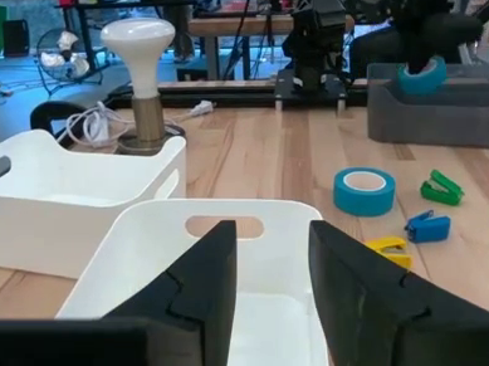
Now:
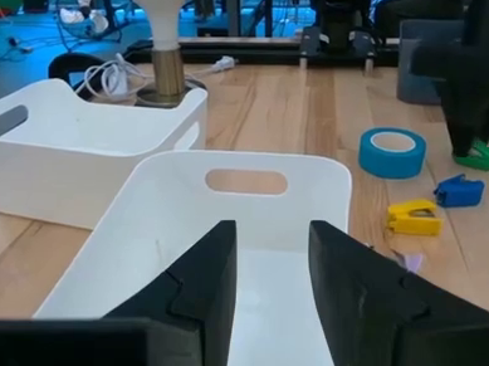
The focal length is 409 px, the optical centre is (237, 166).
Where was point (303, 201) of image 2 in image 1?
[280, 243]
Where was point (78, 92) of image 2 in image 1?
[60, 140]
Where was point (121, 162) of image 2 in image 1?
[103, 213]
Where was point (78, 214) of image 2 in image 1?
[62, 264]
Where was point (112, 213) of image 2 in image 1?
[95, 264]
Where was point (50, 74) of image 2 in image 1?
[32, 123]
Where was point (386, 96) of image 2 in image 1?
[358, 135]
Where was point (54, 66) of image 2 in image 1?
[36, 114]
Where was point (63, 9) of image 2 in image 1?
[44, 53]
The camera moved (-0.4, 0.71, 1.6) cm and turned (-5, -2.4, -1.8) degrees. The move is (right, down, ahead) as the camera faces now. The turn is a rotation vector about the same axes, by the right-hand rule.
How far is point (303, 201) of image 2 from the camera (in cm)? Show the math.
In image 1: (280, 243)
Lens distortion: small
With the camera's turn undone = (280, 243) rotated by (5, 2.4, 1.8) degrees = (295, 208)
Shift in x = 295 - 303 = -8 px, too small to triangulate
Depth by eye ~ 28.0 cm
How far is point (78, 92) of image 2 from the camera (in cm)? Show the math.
In image 1: (60, 140)
Lens distortion: small
With the camera's turn undone = (60, 140) rotated by (5, 2.4, 1.8) degrees = (80, 99)
Shift in y = 99 - 92 = 7 px, too small to triangulate
Depth by eye ~ 57.5 cm
